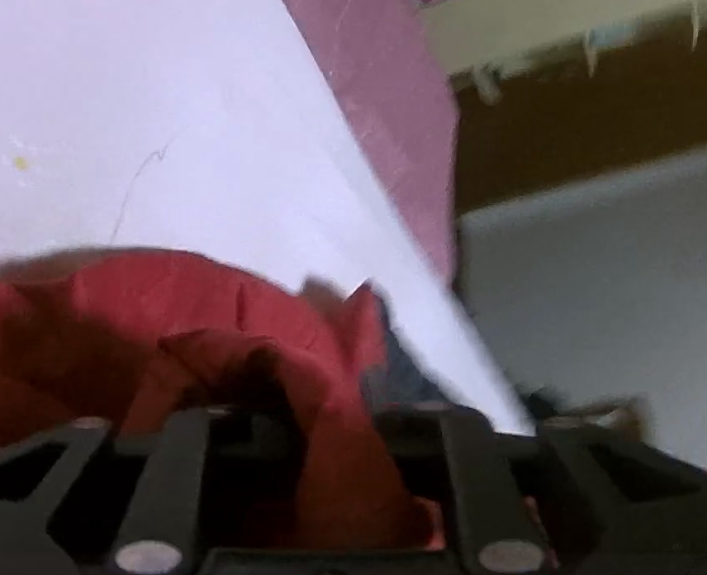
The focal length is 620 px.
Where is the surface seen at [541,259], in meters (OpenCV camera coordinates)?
(1.050, -0.144, 3.334)

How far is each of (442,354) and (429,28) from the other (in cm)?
214.3

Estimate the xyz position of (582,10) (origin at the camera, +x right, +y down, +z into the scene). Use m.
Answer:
(0.913, -1.069, 2.123)

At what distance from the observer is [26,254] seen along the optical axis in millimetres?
139

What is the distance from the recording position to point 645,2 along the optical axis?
2.038 metres

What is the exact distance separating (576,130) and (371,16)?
6.778 feet

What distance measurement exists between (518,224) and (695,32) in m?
1.637

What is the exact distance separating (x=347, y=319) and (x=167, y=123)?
0.465 ft

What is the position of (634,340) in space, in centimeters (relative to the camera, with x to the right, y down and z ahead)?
(135.5, 27.6, 275.2)

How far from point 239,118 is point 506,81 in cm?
295.1

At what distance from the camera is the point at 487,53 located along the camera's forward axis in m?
2.346

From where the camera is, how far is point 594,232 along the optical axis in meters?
3.255

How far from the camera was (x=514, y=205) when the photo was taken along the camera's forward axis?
3589 millimetres

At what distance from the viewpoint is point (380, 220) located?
382 mm

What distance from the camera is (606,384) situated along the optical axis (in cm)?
269.2

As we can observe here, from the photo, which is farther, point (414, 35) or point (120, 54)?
point (414, 35)

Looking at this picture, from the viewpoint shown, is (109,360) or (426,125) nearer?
(109,360)

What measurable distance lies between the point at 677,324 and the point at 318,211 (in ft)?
9.398

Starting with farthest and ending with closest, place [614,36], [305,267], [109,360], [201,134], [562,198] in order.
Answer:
1. [562,198]
2. [614,36]
3. [305,267]
4. [201,134]
5. [109,360]

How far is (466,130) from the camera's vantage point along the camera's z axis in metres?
3.190

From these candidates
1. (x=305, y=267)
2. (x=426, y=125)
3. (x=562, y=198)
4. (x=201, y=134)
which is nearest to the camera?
(x=201, y=134)

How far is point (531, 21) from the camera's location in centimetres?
219.8

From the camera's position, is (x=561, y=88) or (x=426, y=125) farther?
(x=561, y=88)
